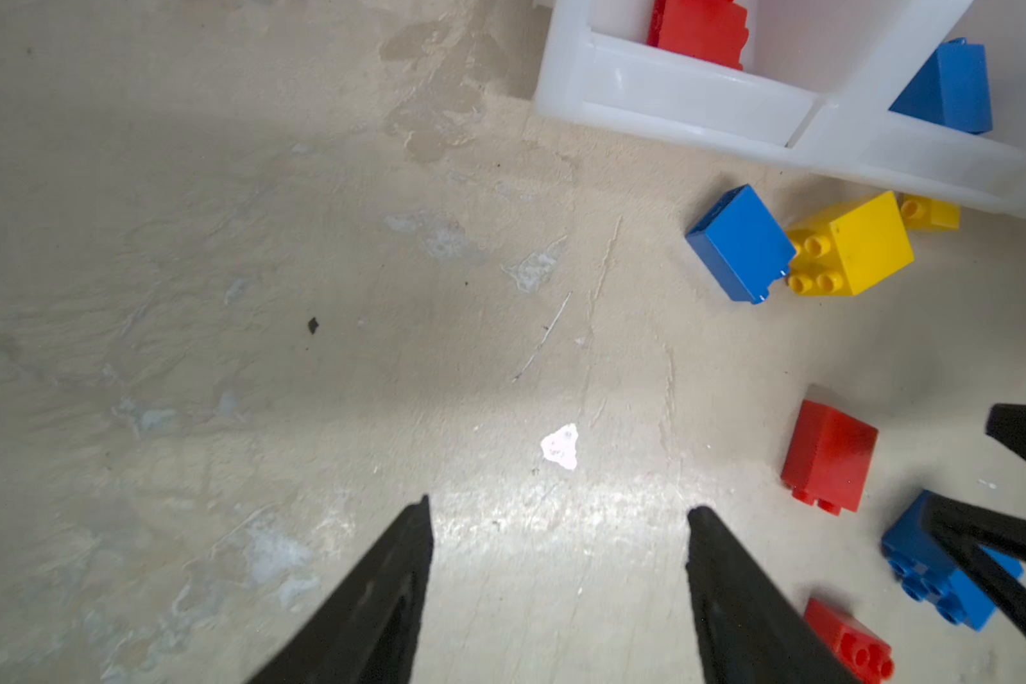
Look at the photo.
Q1. After spinning the image a half circle, would the yellow brick seen at <849, 241> lie left or right of centre?
A1. left

Q2. If the robot grabbed at the view's centre and missed the yellow brick seen at <849, 241>, which way should the next attempt move, right or left?
A2. right

Q3. Which vertical rule-of-thirds line is the blue brick seen at <738, 241> farther from: right or left?
A3. left

